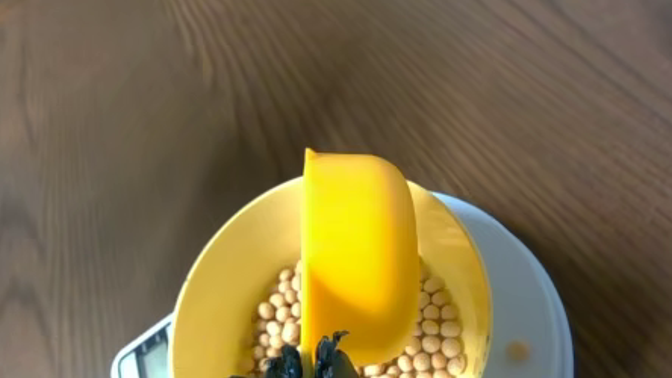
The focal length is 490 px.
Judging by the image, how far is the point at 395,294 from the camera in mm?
128

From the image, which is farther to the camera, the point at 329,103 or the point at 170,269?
the point at 329,103

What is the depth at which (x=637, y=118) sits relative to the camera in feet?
0.877

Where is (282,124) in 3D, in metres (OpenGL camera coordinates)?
(-0.040, 0.047, -0.360)

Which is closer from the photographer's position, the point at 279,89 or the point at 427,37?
the point at 427,37

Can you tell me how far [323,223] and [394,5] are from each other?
0.308 meters

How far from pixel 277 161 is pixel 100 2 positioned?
437mm

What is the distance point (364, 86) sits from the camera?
352 mm

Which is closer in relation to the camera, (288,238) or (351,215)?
(351,215)

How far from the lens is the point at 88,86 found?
500mm

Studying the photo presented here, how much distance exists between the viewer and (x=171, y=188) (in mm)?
361

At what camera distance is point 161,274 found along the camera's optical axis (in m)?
0.316

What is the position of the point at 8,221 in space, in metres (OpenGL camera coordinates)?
(-0.296, -0.029, -0.417)

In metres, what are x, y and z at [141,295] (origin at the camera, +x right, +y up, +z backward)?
(-0.129, -0.071, -0.312)

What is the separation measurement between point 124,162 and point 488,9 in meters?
0.303

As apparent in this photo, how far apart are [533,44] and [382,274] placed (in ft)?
0.819

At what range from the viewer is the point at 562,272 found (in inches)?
9.20

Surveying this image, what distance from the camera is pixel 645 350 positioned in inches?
8.08

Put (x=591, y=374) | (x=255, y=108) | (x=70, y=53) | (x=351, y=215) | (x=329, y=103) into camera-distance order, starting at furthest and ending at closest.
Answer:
1. (x=70, y=53)
2. (x=255, y=108)
3. (x=329, y=103)
4. (x=591, y=374)
5. (x=351, y=215)

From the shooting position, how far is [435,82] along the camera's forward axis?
33.1 centimetres

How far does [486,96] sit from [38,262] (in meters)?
0.352

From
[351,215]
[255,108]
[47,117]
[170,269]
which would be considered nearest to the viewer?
[351,215]

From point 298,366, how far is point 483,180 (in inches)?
8.22
